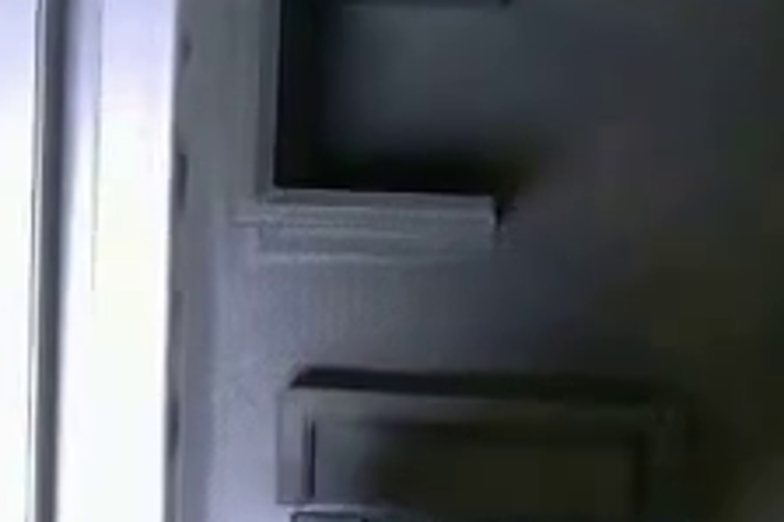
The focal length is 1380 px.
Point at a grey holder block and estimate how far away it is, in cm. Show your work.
Position in the image: (477, 450)
Endpoints: (282, 439), (680, 464)
Apparent size = √((680 - 282)² + (464 - 439)²) = 399 px
True size ≈ 5.6 cm
Depth = focal length · true size / apparent size = 1380 · 5.6 / 399 = 19.4 cm
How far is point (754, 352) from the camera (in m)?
0.197
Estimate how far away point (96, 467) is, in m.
0.215
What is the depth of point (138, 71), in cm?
20.9
